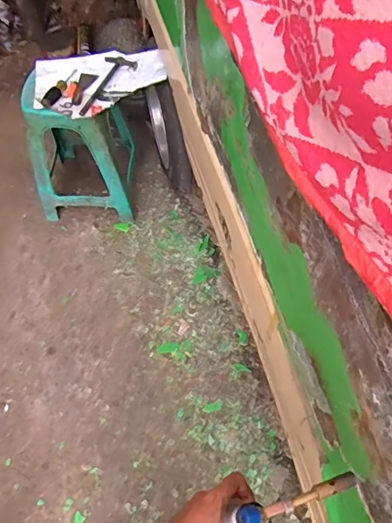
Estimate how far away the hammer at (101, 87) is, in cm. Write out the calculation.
Edge pixels: (79, 113), (136, 62)
Physical span parallel to the image plane ~ 23.3 cm
Span in pixels = sqrt((136 - 79)**2 + (113 - 62)**2) = 76 px
Focal length ~ 460 px
Distance from the camera = focal length * physical span / span in pixels = 460 * 23.3 / 76 = 141.0 cm
